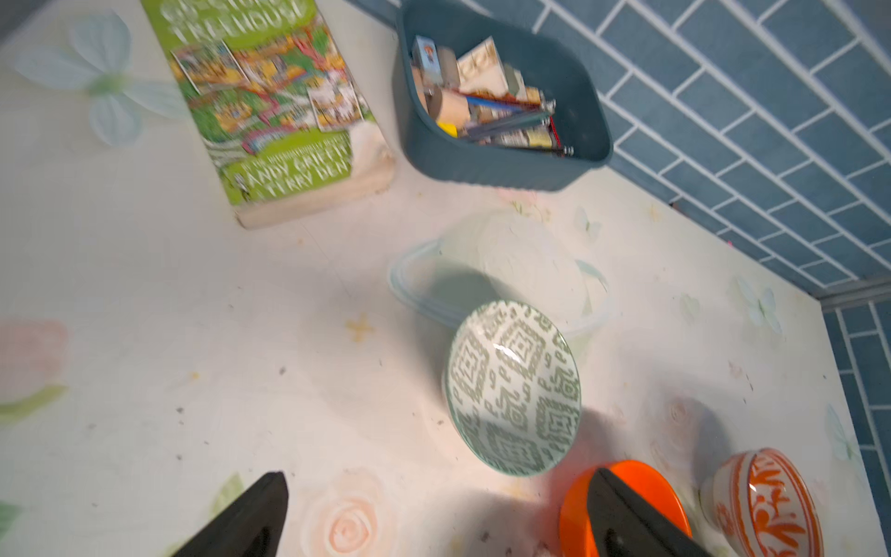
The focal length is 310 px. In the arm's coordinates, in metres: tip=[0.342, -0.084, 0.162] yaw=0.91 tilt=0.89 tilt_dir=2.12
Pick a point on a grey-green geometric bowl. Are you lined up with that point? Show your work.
Grey-green geometric bowl: pixel (512, 387)
Spot straight below the gripper: (351, 441)
Error right in the image ≈ 0.132 m
Error up in the image ≈ 0.038 m
Image right, in the arm's axes = (cos(yaw), sin(yaw)) = (cos(0.91), sin(0.91)) = (0.614, 0.790)
Image up, in the arm's axes = (-sin(yaw), cos(yaw)) = (-0.790, 0.614)
Move = error right × image right + error up × image up = 0.132 × (0.614, 0.790) + 0.038 × (-0.790, 0.614) = (0.051, 0.128) m
New position = tip + move = (0.342, -0.084) + (0.051, 0.128) = (0.393, 0.044) m
Distance to move = √(0.051² + 0.128²) = 0.138 m
Lined up (within 0.02 m)? 0.138 ≥ 0.02, so no
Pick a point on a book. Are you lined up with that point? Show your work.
Book: pixel (295, 145)
Spot straight below the gripper: (351, 441)
Error right in the image ≈ -0.066 m
Error up in the image ≈ 0.202 m
Image right, in the arm's axes = (cos(yaw), sin(yaw)) = (cos(0.91), sin(0.91)) = (0.614, 0.790)
Image up, in the arm's axes = (-sin(yaw), cos(yaw)) = (-0.790, 0.614)
Move = error right × image right + error up × image up = -0.066 × (0.614, 0.790) + 0.202 × (-0.790, 0.614) = (-0.200, 0.072) m
New position = tip + move = (0.342, -0.084) + (-0.200, 0.072) = (0.142, -0.012) m
Distance to move = √((-0.200)² + 0.072²) = 0.213 m
Lined up (within 0.02 m)? 0.213 ≥ 0.02, so no
